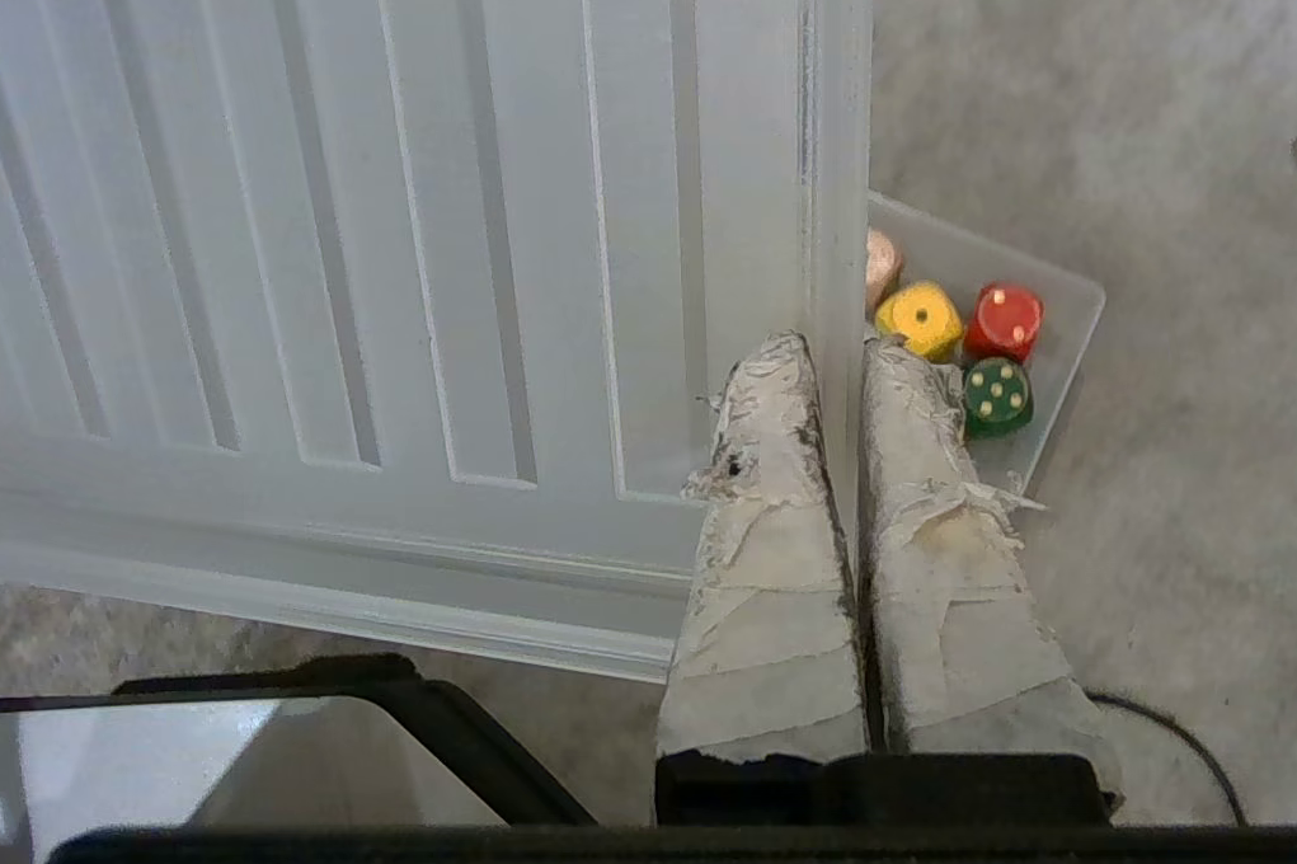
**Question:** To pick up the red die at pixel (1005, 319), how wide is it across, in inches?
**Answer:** 2.0

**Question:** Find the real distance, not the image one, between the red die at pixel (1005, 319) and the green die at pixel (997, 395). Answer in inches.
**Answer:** 2.3

